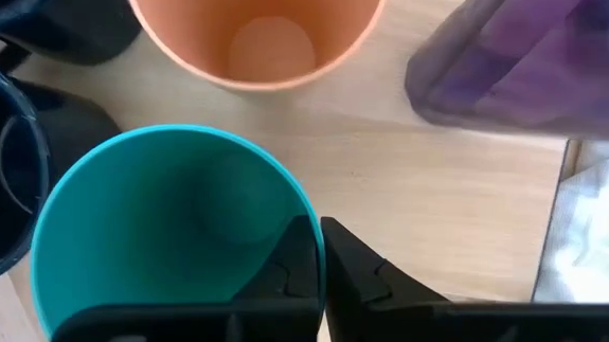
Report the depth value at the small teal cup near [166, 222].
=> 14.3 cm
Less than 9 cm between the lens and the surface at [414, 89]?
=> no
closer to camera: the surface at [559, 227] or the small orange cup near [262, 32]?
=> the small orange cup near [262, 32]
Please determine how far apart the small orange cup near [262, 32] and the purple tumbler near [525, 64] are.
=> 16.3 cm
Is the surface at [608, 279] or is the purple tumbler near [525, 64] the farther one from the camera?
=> the surface at [608, 279]
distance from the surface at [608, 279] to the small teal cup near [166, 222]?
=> 32.2 cm
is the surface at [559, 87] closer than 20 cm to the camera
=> yes
